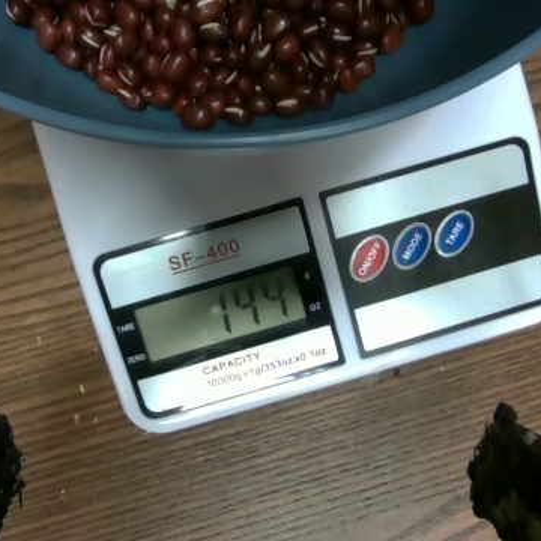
Q: Does the end effector have to travel left to line up with the scale @ 436,325? Reply YES or NO.
A: NO
